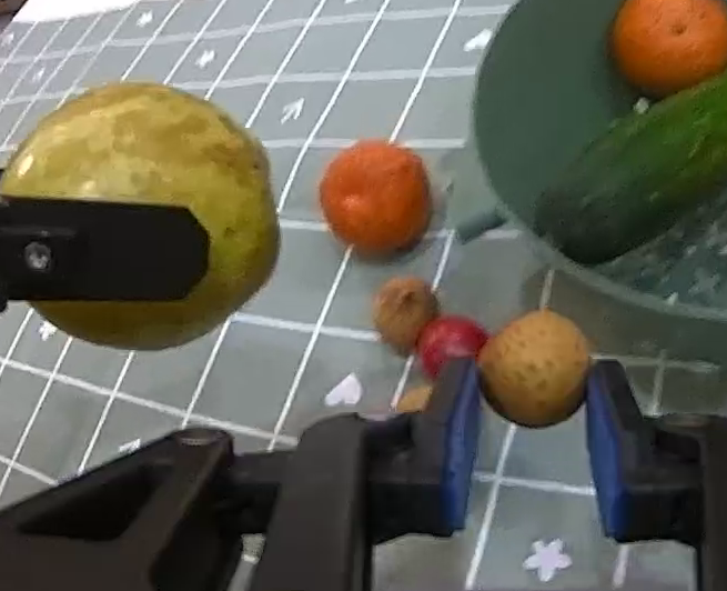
[request] does the camera sit more than 300 mm from pixel (492,377)
Return JSON.
[reply] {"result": false}
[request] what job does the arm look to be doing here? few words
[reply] picking up fruit and veg
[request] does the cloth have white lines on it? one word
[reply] yes
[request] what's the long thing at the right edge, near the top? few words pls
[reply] a green cucumber
[request] What's the camera's distance to the nut @ (405,310) (millimetres)? Return JSON.
[reply] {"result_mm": 308}
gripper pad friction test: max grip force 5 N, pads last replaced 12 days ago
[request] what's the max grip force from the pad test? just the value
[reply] 5 N
